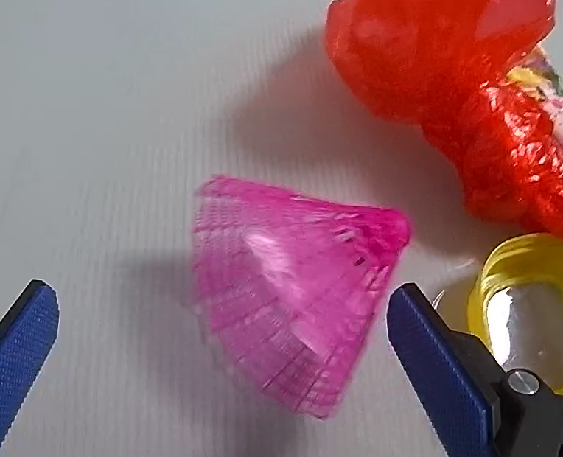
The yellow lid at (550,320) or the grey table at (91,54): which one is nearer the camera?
The yellow lid.
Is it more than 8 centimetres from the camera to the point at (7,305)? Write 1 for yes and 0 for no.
1
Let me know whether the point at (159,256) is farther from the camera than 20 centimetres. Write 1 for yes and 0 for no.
0
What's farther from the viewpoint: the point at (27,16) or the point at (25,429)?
The point at (27,16).
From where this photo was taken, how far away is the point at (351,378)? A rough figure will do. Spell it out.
Fourteen centimetres.
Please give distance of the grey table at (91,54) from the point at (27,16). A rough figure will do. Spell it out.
Six centimetres.
